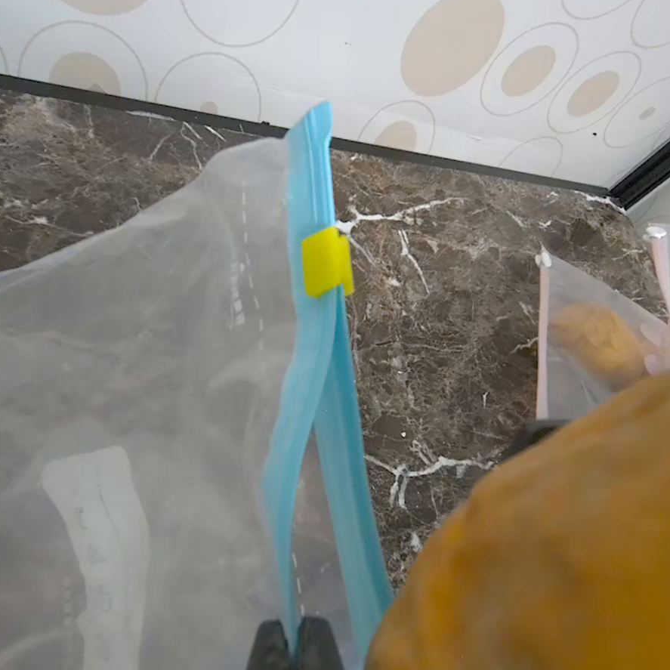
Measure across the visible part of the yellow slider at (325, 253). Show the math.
Real size ≈ 1.5 cm
Edge pixels: (323, 230), (329, 290)
Size in the image = √((329 - 323)² + (290 - 230)²) = 60 px
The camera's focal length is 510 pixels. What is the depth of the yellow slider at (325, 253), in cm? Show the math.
Distance = focal length × real size / size in the image = 510 × 1.5 / 60 = 12.8 cm
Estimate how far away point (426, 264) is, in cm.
49.9
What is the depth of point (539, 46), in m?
0.534
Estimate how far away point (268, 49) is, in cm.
46.3
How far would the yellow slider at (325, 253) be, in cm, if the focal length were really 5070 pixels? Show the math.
Distance = focal length × real size / size in the image = 5070 × 1.5 / 60 = 126.8 cm
